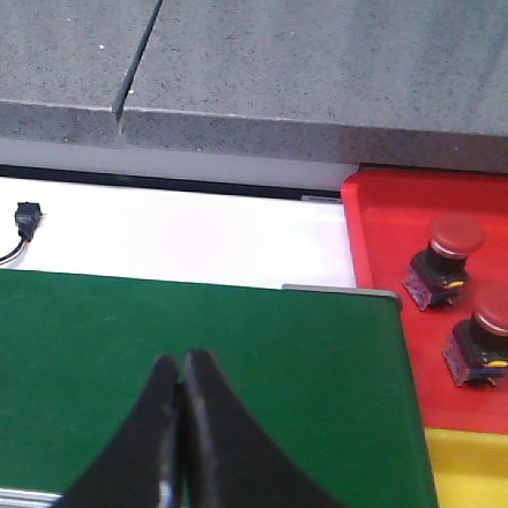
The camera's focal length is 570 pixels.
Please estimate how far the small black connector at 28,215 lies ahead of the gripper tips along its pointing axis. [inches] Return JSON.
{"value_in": 15.6}
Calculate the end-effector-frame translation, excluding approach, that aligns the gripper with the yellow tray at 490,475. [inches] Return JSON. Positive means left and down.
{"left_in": -7.6, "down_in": 7.6}
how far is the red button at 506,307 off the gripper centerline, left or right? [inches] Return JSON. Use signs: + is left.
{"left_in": -8.0}
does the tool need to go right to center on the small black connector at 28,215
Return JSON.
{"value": false}
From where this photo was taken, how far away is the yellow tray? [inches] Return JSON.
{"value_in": 14.2}
